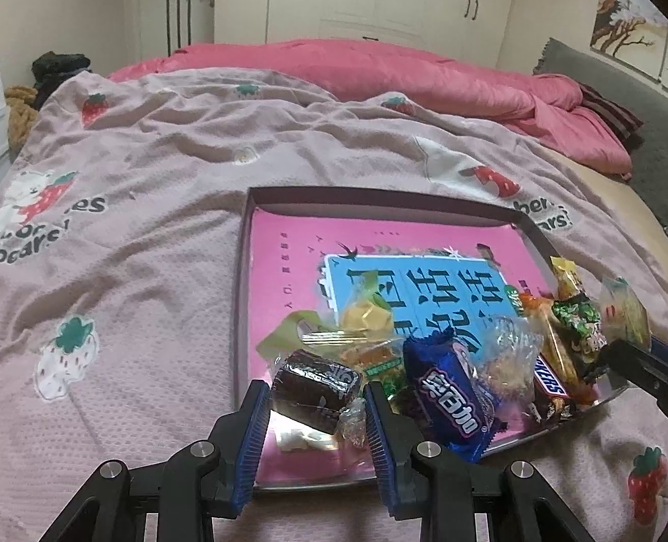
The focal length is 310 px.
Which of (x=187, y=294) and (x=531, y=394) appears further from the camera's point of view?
(x=187, y=294)

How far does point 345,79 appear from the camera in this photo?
1.817ft

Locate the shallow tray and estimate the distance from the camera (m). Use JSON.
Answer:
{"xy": [244, 276], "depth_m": 0.204}

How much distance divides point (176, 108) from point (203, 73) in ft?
0.408

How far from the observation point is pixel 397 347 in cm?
14.7

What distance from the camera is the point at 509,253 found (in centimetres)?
29.2

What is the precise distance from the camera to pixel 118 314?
0.598ft

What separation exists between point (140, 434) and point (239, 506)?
0.103m

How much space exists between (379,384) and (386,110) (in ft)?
1.620

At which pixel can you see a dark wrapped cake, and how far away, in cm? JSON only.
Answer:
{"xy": [316, 385], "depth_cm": 10.4}

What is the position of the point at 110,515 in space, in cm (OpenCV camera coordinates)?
(-5.0, 5.3, 4.0)

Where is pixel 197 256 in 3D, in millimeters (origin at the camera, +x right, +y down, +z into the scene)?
(-103, -13, 222)

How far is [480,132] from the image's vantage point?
1.636ft

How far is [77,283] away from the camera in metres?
0.178

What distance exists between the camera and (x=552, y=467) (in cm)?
14.5

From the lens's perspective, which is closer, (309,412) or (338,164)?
(309,412)

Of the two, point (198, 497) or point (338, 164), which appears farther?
point (338, 164)

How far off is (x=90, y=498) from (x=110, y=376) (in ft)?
0.432

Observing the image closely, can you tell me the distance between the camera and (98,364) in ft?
0.510
